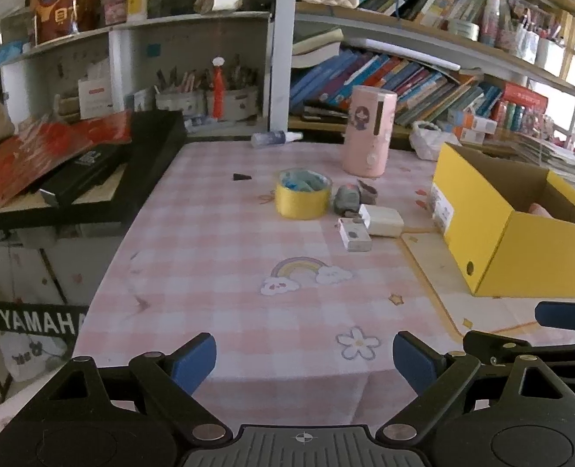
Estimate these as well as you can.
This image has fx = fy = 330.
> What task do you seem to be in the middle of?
No task is clearly under way; the gripper is empty and facing a table with a few small objects on it.
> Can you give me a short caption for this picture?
A pale table with a few small items on it stands in front of a shelf of books, with black gripper parts in the foreground.
> Give the depth of the spot at x=403, y=420 relative to the camera.
~5.9 cm
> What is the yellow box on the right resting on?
The pale table
> Depth estimate for the spot at x=313, y=28, please.
~77.1 cm
